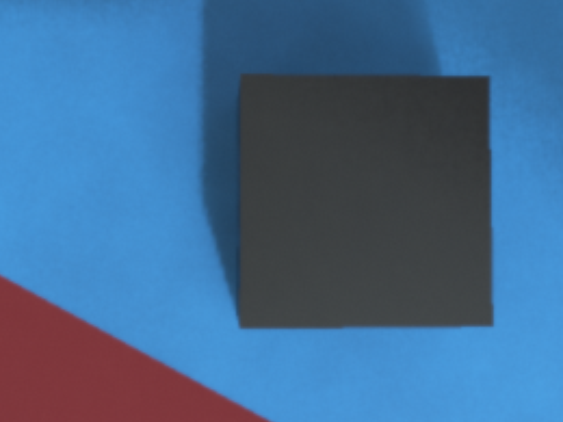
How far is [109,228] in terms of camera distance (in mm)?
271

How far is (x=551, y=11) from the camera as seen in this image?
0.904 ft

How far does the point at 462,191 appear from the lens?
231 millimetres

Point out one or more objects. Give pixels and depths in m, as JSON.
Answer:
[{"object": "cube", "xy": [362, 202], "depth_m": 0.230}]

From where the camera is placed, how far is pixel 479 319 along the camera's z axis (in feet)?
0.757
